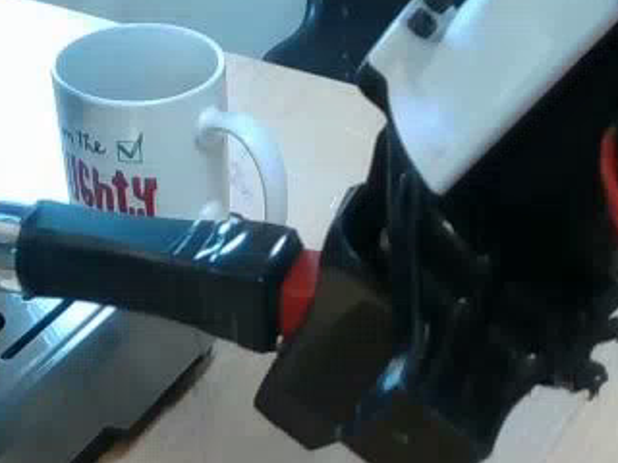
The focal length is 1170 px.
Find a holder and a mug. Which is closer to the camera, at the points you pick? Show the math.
Holder: at (51, 251), depth ≈ 32.1 cm
Mug: at (140, 122), depth ≈ 52.0 cm
Comparison: 32.1 < 52.0
Closer: holder
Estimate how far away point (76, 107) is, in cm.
52.6
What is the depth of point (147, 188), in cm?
54.3
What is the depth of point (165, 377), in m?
0.487
